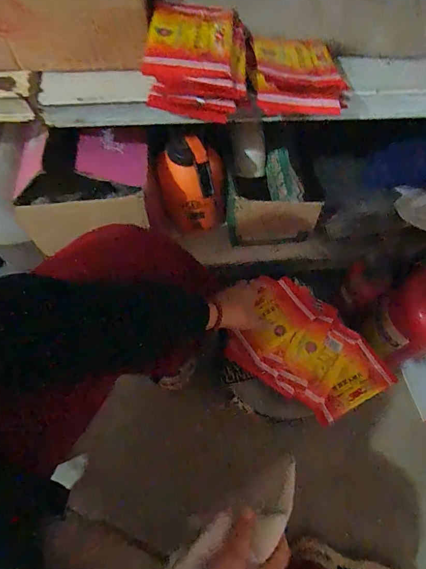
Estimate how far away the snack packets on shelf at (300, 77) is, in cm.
45.8
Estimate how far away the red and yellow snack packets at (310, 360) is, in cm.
63.8
